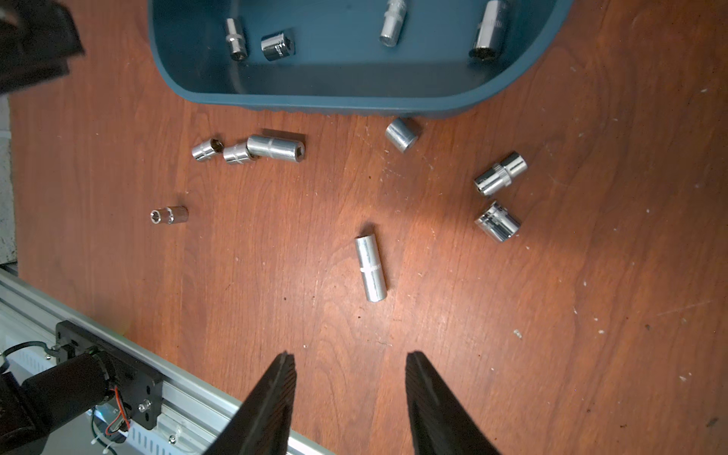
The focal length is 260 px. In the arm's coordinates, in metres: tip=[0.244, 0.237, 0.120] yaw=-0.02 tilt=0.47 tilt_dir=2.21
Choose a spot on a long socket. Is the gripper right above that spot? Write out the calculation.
Long socket: pixel (370, 268)
Where the gripper would land: (399, 281)
Gap right in the picture ~ -0.019 m
Gap up in the picture ~ 0.011 m
Picture right, in the arm's axes = (cos(yaw), sin(yaw)) = (cos(-0.02), sin(-0.02)) = (1.000, -0.020)
Picture up, in the arm's axes = (-sin(yaw), cos(yaw)) = (0.020, 1.000)
Move = gap right * picture right + gap up * picture up = -0.019 * (1.000, -0.020) + 0.011 * (0.020, 1.000) = (-0.019, 0.011) m
New position = tip + move = (0.244, 0.237) + (-0.019, 0.011) = (0.225, 0.248) m
Length of the move = sqrt((-0.019)**2 + 0.011**2) = 0.022 m
Lined up (within 0.02 m)? 0.022 >= 0.02, so no
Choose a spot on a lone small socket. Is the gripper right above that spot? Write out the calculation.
Lone small socket: pixel (168, 215)
Where the gripper would land: (399, 281)
Gap right in the picture ~ -0.223 m
Gap up in the picture ~ 0.043 m
Picture right, in the arm's axes = (cos(yaw), sin(yaw)) = (cos(-0.02), sin(-0.02)) = (1.000, -0.020)
Picture up, in the arm's axes = (-sin(yaw), cos(yaw)) = (0.020, 1.000)
Move = gap right * picture right + gap up * picture up = -0.223 * (1.000, -0.020) + 0.043 * (0.020, 1.000) = (-0.222, 0.047) m
New position = tip + move = (0.244, 0.237) + (-0.222, 0.047) = (0.022, 0.284) m
Length of the move = sqrt((-0.222)**2 + 0.047**2) = 0.227 m
Lined up (within 0.02 m)? 0.227 >= 0.02, so no
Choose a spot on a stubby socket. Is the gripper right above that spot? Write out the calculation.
Stubby socket: pixel (402, 134)
Where the gripper would land: (399, 281)
Gap right in the picture ~ 0.002 m
Gap up in the picture ~ 0.101 m
Picture right, in the arm's axes = (cos(yaw), sin(yaw)) = (cos(-0.02), sin(-0.02)) = (1.000, -0.020)
Picture up, in the arm's axes = (-sin(yaw), cos(yaw)) = (0.020, 1.000)
Move = gap right * picture right + gap up * picture up = 0.002 * (1.000, -0.020) + 0.101 * (0.020, 1.000) = (0.004, 0.101) m
New position = tip + move = (0.244, 0.237) + (0.004, 0.101) = (0.248, 0.338) m
Length of the move = sqrt(0.004**2 + 0.101**2) = 0.101 m
Lined up (within 0.02 m)? 0.101 >= 0.02, so no
